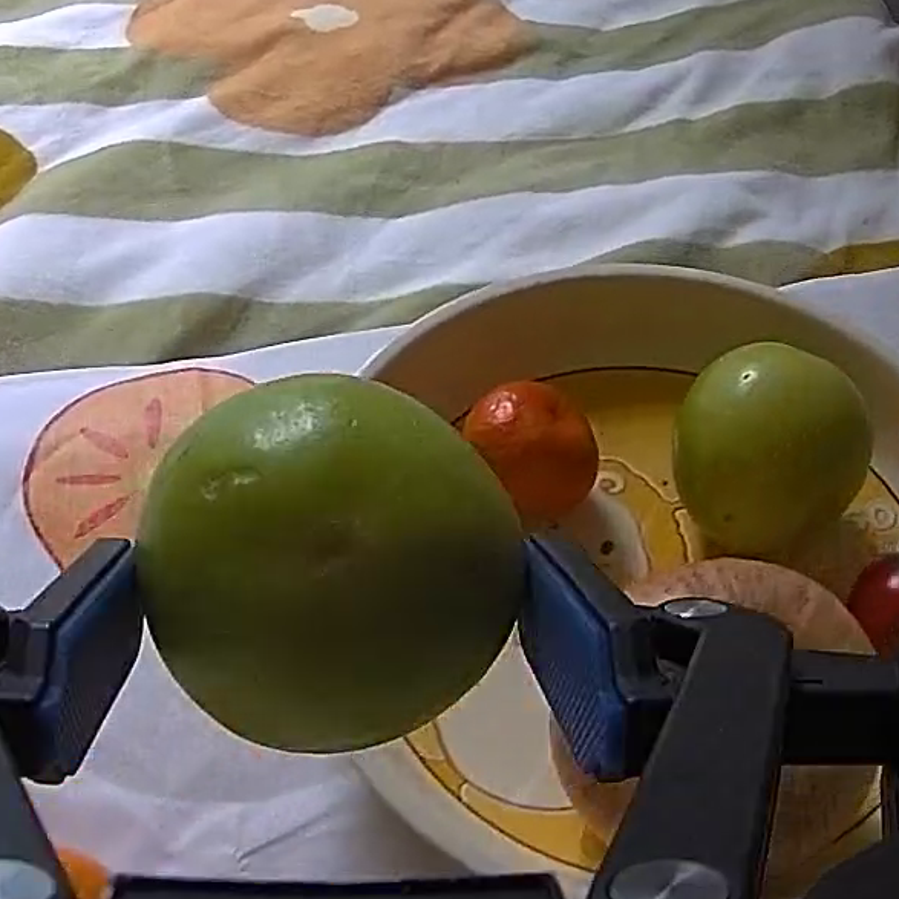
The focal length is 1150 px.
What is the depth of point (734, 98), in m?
0.758
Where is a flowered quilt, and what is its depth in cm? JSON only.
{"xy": [48, 100], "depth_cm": 76.7}
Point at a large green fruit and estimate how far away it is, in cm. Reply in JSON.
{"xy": [334, 562], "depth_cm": 12.4}
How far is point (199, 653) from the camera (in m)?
0.129
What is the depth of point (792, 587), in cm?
21.0
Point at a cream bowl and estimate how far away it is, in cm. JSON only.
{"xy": [568, 314], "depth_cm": 33.5}
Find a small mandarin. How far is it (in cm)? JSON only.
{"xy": [533, 447], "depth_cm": 28.9}
